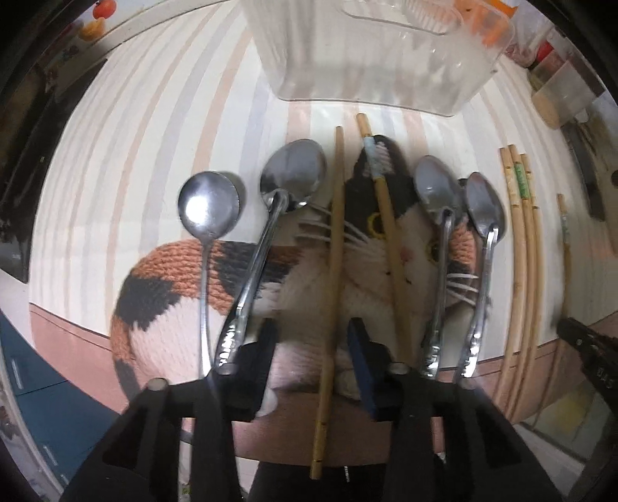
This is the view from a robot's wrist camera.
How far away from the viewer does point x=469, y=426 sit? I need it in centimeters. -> 4.5 cm
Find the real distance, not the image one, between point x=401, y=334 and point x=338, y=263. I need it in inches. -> 2.5 in
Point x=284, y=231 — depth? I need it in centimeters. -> 16.1 cm
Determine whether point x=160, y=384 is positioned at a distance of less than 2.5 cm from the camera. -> Nope
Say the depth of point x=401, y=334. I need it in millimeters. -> 143 mm
